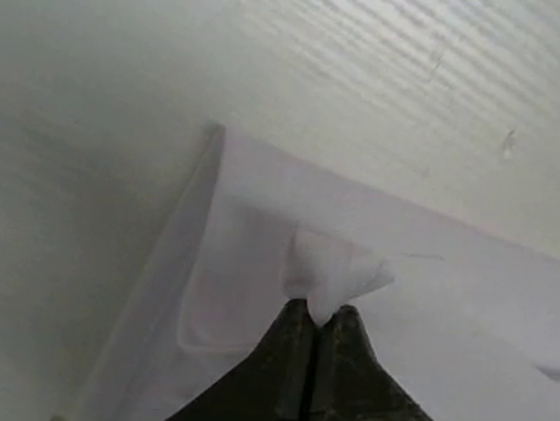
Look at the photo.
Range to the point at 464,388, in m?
0.21 meters
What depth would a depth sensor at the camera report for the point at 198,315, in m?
0.20 meters
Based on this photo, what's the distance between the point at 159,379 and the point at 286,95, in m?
0.09 meters
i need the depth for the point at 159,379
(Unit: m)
0.20 meters
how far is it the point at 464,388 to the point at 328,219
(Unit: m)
0.07 meters
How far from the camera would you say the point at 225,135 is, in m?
0.19 meters
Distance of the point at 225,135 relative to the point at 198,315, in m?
0.05 meters
